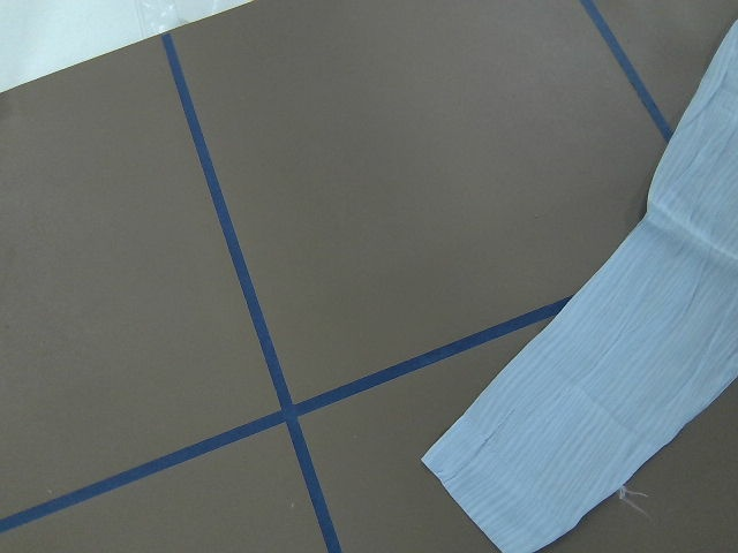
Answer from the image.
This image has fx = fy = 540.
What's the camera's distance to the point at (242, 499) in millimetres?
Answer: About 423 mm from the camera.
What's the camera's distance to the point at (352, 535) in millimetres?
Answer: About 412 mm from the camera.
What's the camera's distance to the point at (721, 289) in millimetres?
Answer: About 445 mm from the camera.
What's the camera's distance to the point at (447, 146) in millimetres?
Answer: About 494 mm from the camera.
What's the camera's distance to the point at (699, 225) in millimetres?
Answer: About 460 mm from the camera.
What's the camera's distance to the point at (61, 348) in millimetres?
Answer: About 464 mm from the camera.
The point at (699, 225) and the point at (721, 289): distance in millimetres?
Answer: Estimated: 58 mm.
